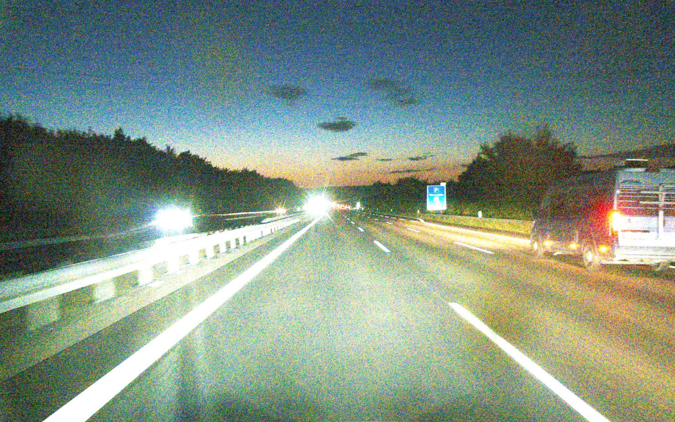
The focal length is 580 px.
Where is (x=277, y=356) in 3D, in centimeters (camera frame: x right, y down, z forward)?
(-63, 145, 613)

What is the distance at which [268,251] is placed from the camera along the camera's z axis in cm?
2036

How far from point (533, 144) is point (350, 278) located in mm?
40928

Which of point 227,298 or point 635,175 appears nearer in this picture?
point 227,298

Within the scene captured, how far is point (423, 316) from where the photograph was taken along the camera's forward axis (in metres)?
8.32

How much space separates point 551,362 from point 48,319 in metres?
6.58

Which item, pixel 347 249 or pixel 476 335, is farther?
pixel 347 249

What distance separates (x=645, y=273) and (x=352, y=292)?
812cm

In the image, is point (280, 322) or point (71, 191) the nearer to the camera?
point (280, 322)

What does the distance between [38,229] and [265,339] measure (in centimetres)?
4443

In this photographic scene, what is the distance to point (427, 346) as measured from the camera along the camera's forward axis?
6.50 metres

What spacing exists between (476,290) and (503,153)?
45412 mm

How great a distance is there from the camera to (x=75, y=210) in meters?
61.3

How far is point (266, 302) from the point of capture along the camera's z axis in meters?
9.49

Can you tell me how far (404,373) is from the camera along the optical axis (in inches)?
217

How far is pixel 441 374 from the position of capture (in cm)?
548

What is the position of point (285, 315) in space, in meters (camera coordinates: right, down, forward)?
(-0.74, 1.42, 8.32)

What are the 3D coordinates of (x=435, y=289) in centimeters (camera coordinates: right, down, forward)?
(187, 143, 1112)

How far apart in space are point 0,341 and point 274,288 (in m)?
5.15

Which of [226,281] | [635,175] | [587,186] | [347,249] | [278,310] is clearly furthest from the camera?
[347,249]

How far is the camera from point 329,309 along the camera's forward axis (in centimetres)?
903

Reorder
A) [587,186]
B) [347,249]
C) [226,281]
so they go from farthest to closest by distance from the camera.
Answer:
[347,249] → [587,186] → [226,281]

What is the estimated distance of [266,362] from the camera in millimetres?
5961
